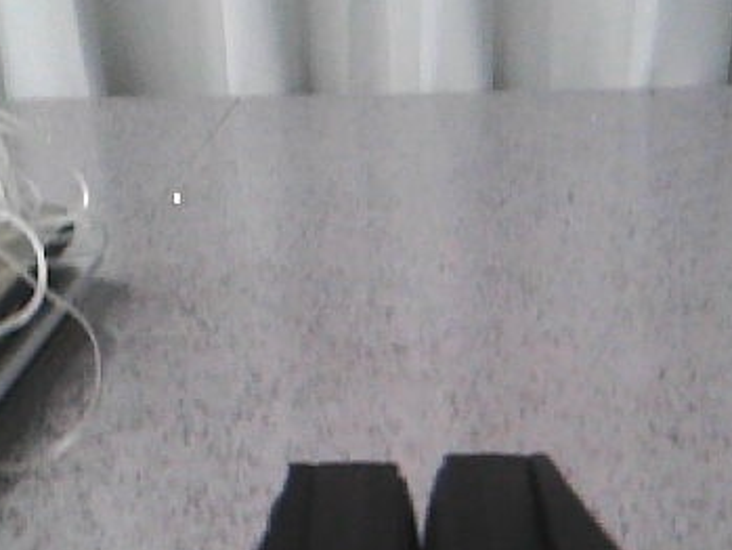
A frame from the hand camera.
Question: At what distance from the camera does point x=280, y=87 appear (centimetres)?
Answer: About 70.6 centimetres.

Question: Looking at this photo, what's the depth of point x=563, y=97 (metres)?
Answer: That's 0.661 metres.

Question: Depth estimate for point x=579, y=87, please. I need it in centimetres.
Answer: Roughly 71.8 centimetres from the viewpoint.

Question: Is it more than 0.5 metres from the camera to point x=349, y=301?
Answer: No.

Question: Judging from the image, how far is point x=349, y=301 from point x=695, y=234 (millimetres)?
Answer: They're about 158 millimetres apart.

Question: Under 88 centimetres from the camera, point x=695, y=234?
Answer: Yes.

